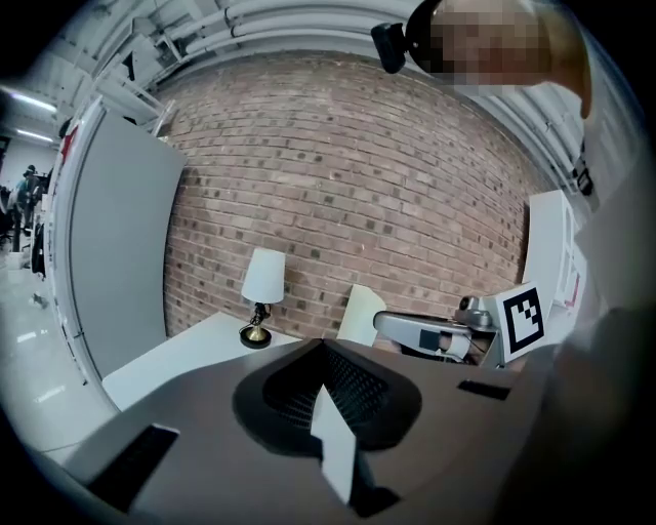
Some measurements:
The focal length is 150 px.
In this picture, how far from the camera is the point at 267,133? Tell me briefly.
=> 0.623m, roughly.
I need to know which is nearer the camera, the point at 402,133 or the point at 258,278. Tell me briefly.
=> The point at 258,278.
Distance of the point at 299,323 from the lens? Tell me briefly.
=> I'd say 0.694m.
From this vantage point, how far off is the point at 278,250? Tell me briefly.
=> It's 0.669m away.
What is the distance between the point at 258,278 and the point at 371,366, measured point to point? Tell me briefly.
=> About 0.511m.
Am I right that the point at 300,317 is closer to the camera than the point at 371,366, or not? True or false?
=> False.
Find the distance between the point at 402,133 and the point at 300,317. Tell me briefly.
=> roughly 1.046m
